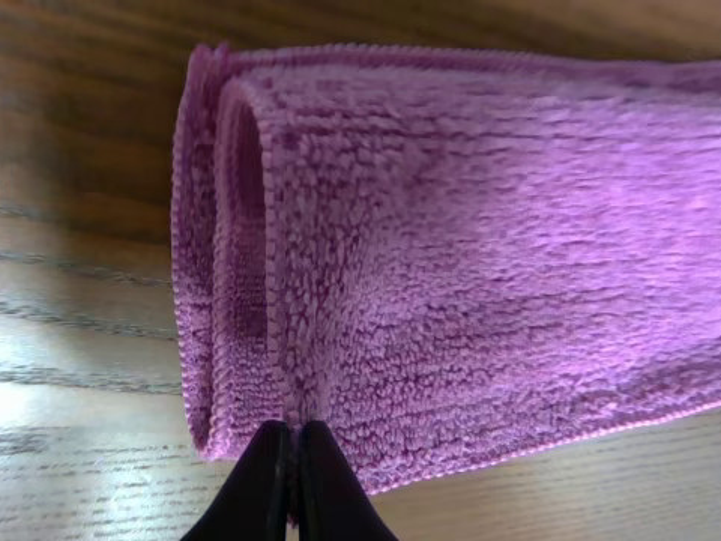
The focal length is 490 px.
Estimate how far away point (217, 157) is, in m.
0.108
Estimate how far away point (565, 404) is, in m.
0.164
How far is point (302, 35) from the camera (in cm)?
11.4
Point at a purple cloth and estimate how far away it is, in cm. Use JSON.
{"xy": [472, 218], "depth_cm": 13.1}
